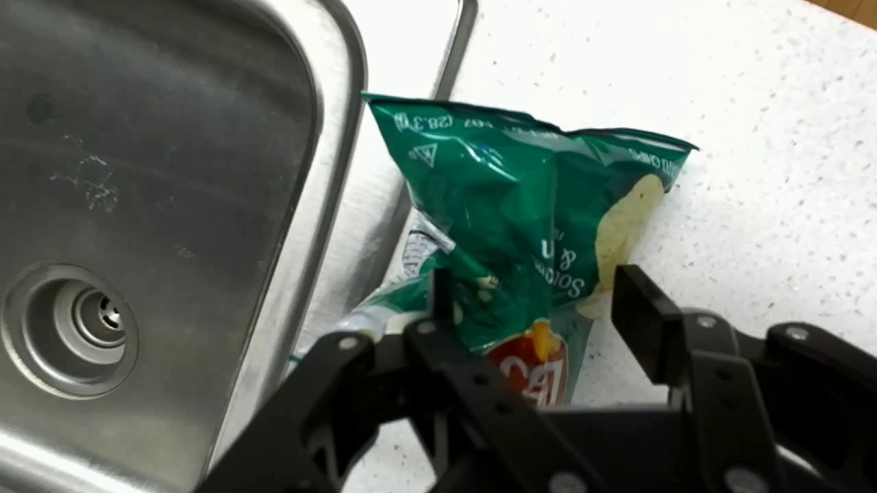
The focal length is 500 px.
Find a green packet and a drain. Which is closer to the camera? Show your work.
Green packet: pixel (537, 196), depth ≈ 14.2 cm
Drain: pixel (68, 329), depth ≈ 43.7 cm
Compare the depths: 14.2 < 43.7
Closer: green packet
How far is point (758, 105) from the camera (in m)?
0.206
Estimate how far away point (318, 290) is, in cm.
23.5
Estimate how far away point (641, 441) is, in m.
0.087
